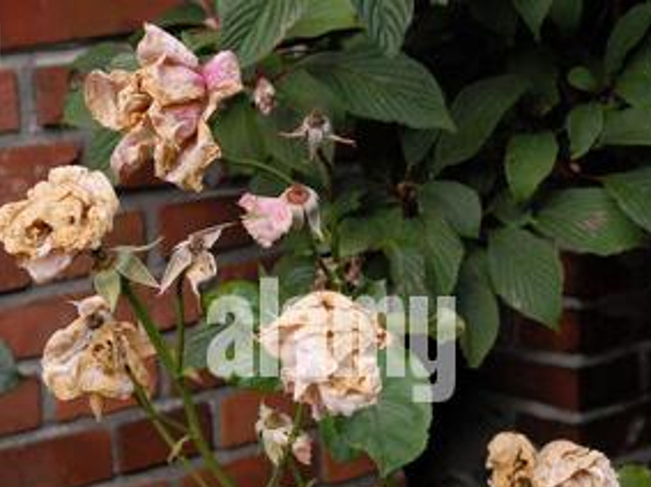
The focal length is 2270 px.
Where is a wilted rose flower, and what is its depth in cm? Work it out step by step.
Pixel: (164, 109)
Endpoints: (157, 175), (178, 42)
Size in pixels = sqrt((178 - 157)^2 + (175 - 42)^2) = 135 px
Actual size ≈ 8.0 cm
Depth = focal length * actual size / size in pixels = 2270 * 8.0 / 135 = 134.5 cm
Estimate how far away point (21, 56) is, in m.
1.733
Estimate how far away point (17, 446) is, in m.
1.789
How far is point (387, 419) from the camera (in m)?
1.339
